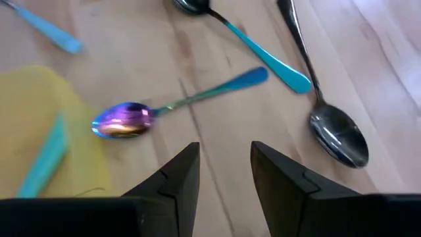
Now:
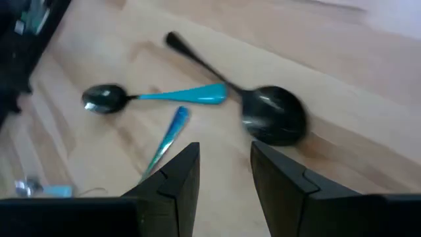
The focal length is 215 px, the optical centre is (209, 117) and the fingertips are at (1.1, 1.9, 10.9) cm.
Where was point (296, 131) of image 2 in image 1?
[360, 158]
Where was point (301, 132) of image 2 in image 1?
[365, 161]
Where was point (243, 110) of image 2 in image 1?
[312, 111]
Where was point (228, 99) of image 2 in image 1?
[305, 95]
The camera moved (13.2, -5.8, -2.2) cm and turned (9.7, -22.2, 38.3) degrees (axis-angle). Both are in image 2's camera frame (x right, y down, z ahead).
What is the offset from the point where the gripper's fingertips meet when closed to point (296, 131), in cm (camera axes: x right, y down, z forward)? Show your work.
Match in image 1: (360, 158)
Lens distortion: small
Without the rotation = (360, 158) rotated by (-9.7, 22.2, -38.3) degrees = (541, 29)
Parallax in x = 541 - 296 = 245 px
Pixels from centre = 541 - 209 = 332 px
Depth = (focal length * move right - pixels from centre * move ahead) / parallax = (215 * 13.2 - 332 * (-2.2)) / 245 = (2838 - (-730.4)) / 245 = 3568.4 / 245 = 14.6 cm
Right of the camera = (x - centre x) * depth / focal length = (296 - 209) * 14.6 / 215 = 5.9 cm
Down from the camera = (y - centre y) * depth / focal length = (131 - 117) * 14.6 / 215 = 1.0 cm
From the fingertips = (right, down, depth) - fingertips = (5.9, 1.0, 14.6) - (1.1, 1.9, 10.9) = (4.8, -0.9, 3.7) cm
Would closing now pinch that exact spot? no
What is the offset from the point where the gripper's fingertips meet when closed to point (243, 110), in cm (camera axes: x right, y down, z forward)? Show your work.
Match in image 1: (312, 111)
Lens distortion: small
Without the rotation = (312, 111) rotated by (-9.7, 22.2, -38.3) degrees = (410, 36)
Parallax in x = 410 - 243 = 167 px
Pixels from centre = 410 - 209 = 201 px
Depth = (focal length * move right - pixels from centre * move ahead) / parallax = (215 * 13.2 - 201 * (-2.2)) / 167 = (2838 - (-442.2)) / 167 = 3280.2 / 167 = 19.6 cm
Right of the camera = (x - centre x) * depth / focal length = (243 - 209) * 19.6 / 215 = 3.1 cm
Down from the camera = (y - centre y) * depth / focal length = (110 - 117) * 19.6 / 215 = -0.6 cm
From the fingertips = (right, down, depth) - fingertips = (3.1, -0.6, 19.6) - (1.1, 1.9, 10.9) = (2.0, -2.5, 8.7) cm
Would closing now pinch that exact spot? no
